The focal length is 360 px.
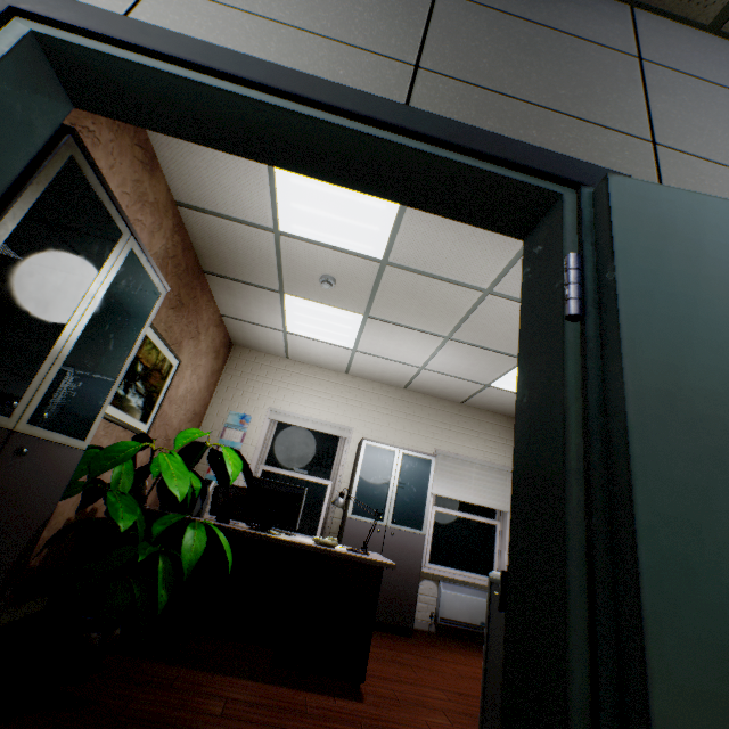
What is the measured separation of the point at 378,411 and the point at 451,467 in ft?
4.72

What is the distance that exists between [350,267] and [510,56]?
2.34 meters

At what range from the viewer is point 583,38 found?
1.38 meters

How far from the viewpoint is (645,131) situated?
3.99ft

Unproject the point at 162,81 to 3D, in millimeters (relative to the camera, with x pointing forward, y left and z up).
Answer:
(981, 544, 762)

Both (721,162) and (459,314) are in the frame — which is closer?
(721,162)

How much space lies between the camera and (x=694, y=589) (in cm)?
58

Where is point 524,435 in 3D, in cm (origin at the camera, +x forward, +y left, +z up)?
(90, -40, -18)

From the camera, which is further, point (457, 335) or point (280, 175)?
point (457, 335)

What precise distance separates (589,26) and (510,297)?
2183 mm

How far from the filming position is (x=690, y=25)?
1556 millimetres

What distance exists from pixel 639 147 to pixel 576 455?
42.7 inches

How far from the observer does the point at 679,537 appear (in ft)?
1.99

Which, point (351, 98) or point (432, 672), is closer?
point (351, 98)

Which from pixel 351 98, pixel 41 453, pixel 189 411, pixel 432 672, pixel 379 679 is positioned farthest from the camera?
pixel 189 411

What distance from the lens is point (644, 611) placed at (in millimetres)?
560

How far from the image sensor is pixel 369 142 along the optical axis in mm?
1016

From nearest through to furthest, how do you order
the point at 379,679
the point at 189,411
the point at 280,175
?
the point at 280,175 → the point at 379,679 → the point at 189,411

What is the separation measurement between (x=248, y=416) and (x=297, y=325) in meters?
1.75

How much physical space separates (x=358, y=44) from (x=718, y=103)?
136 centimetres

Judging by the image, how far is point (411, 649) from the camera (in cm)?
395

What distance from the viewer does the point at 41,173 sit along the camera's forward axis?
1.29 m

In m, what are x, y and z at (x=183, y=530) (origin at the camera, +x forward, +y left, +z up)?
(2.88, 1.43, -1.31)
